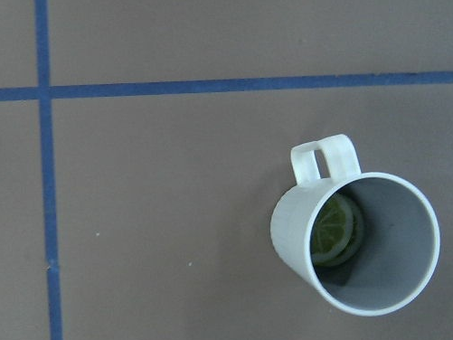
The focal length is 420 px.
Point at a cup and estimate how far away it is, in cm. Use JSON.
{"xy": [391, 266], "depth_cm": 29.6}
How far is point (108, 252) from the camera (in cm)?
32.6
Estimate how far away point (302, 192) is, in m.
0.295
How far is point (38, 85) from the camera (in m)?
0.316
